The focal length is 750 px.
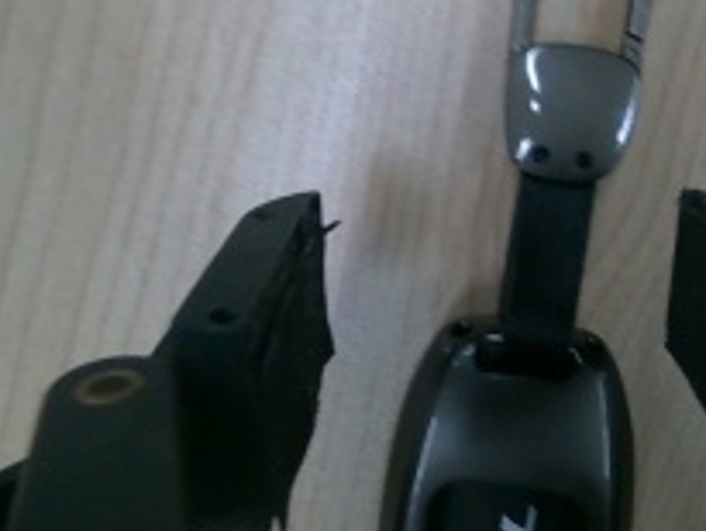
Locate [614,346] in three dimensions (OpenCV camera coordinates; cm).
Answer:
(4.6, 1.4, 12.9)

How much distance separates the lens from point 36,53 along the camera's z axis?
13.5 cm

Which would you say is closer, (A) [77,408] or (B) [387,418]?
(A) [77,408]

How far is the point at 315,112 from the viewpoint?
0.128 meters

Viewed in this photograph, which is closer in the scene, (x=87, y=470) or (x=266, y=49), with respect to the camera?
(x=87, y=470)

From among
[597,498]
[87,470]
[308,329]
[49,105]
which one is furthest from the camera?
[49,105]

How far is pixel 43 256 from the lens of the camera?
144 millimetres

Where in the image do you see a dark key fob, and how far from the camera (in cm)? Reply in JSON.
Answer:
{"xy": [504, 481], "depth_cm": 11.7}

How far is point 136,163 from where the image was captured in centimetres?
13.6

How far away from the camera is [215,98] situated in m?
0.131

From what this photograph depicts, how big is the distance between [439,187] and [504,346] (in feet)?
0.097

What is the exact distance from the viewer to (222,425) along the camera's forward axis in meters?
0.074

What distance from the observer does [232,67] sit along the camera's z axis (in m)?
0.129

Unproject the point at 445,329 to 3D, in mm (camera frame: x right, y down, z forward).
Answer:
(15, 10, 122)

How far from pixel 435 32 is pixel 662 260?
5.5cm

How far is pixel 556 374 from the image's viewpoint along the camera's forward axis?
0.376 feet

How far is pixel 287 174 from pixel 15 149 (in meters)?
0.050

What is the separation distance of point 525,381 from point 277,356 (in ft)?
0.165
